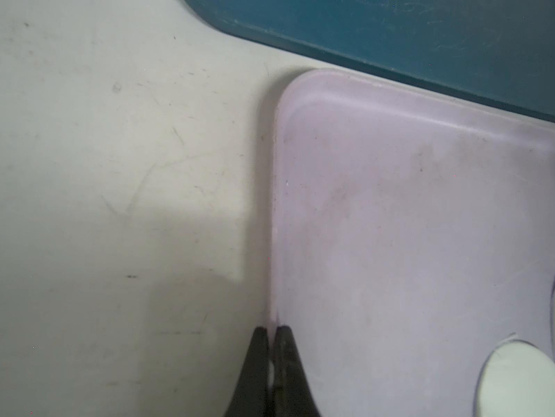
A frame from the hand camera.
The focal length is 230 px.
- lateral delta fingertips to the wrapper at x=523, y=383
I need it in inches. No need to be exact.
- right: 5in
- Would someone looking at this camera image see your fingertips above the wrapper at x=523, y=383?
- yes
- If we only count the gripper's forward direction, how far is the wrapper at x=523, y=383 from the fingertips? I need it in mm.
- 9mm
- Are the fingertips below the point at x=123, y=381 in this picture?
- no
